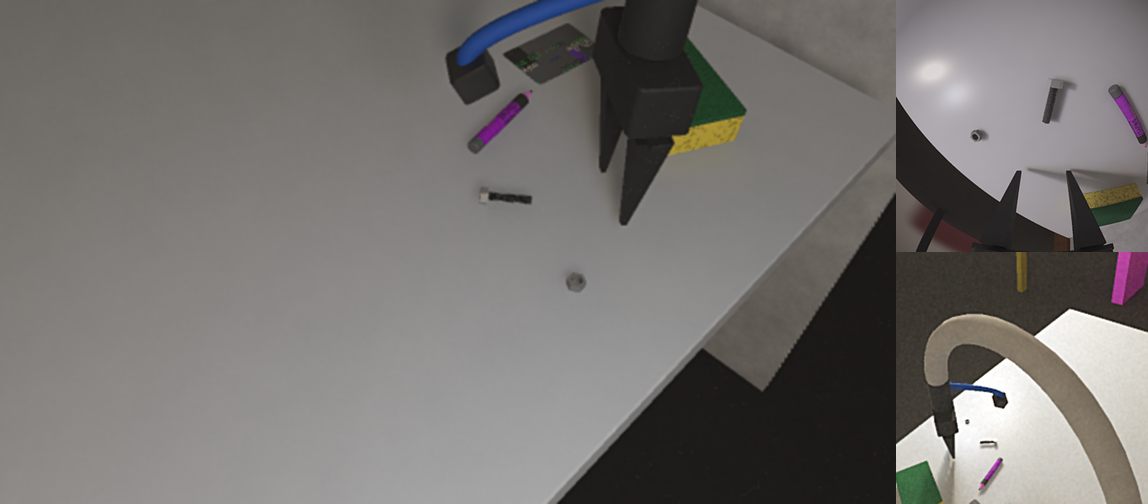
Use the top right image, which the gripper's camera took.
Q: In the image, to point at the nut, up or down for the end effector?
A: up
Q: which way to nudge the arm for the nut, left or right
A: left
